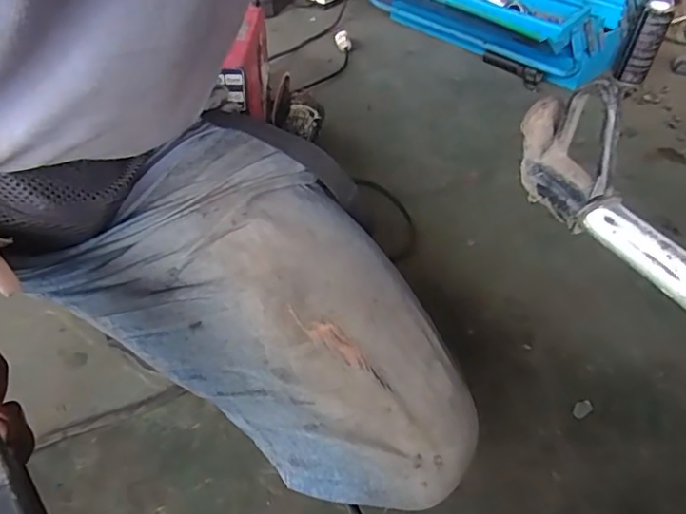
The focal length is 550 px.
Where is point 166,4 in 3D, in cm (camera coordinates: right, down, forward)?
(-7.9, -11.2, 24.3)

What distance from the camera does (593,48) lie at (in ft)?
3.88

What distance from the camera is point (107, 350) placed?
0.65 meters

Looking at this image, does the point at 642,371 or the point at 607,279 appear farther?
the point at 607,279

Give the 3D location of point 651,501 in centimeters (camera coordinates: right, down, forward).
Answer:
(30.5, 24.4, 57.0)

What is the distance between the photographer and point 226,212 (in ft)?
1.30

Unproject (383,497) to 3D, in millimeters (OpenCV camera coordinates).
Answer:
(28, 172, 392)

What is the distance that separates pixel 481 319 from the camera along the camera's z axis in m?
0.74

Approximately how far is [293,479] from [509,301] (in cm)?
47.1

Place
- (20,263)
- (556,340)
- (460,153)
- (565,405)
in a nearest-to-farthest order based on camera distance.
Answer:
1. (20,263)
2. (565,405)
3. (556,340)
4. (460,153)

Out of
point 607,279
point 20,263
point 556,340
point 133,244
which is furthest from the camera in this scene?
point 607,279

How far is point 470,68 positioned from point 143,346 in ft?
3.73

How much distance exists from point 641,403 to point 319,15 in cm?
122.7

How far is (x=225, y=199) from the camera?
40.2cm

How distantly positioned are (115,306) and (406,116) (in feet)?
2.83

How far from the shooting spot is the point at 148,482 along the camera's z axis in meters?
0.55

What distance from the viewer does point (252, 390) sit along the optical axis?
38.4cm

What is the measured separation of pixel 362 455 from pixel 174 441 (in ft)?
0.97

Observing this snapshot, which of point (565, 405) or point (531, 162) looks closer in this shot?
point (531, 162)

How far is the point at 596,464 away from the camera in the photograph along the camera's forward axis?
59.8cm

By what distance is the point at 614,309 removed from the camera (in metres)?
0.77

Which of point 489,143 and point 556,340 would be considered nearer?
point 556,340

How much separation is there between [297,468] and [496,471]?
0.29 metres
